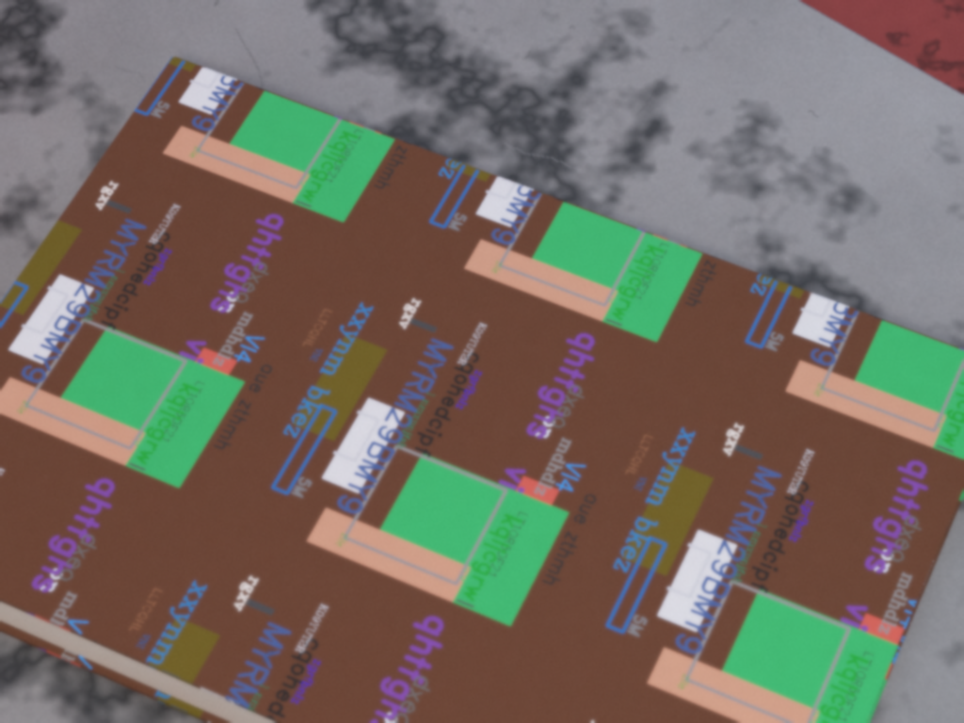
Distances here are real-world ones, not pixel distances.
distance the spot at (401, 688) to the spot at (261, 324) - 3 in
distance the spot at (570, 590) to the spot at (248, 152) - 4 in
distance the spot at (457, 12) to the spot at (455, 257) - 3 in
